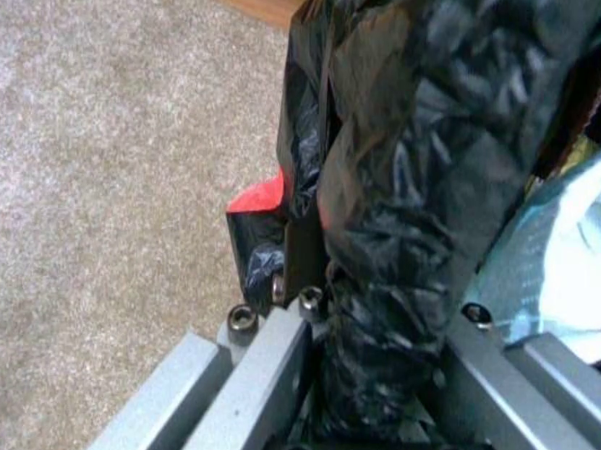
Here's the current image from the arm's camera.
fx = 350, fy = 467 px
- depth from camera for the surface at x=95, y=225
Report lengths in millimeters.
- 339 millimetres
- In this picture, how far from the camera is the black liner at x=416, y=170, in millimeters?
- 62 millimetres
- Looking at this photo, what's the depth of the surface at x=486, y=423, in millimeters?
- 76 millimetres
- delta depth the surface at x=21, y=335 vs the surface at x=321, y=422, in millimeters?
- 213 millimetres
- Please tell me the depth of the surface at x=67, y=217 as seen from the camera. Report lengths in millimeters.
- 336 millimetres
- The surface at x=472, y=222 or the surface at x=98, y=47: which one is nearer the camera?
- the surface at x=472, y=222
